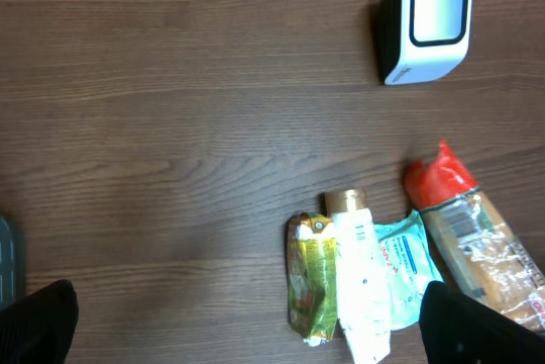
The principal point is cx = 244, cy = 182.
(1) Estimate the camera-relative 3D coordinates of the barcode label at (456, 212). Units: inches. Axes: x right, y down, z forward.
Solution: 10.0, 1.4, 15.3
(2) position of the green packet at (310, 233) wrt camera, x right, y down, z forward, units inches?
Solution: 2.9, 2.2, 14.2
